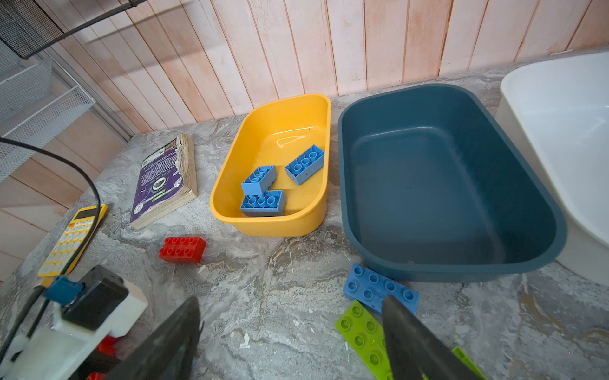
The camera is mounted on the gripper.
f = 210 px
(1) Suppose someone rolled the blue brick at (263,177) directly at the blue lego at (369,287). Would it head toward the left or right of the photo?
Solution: Right
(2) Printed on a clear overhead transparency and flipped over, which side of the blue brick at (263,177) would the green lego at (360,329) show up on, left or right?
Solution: Left
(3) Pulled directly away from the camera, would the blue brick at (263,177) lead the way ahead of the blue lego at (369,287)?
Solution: Yes
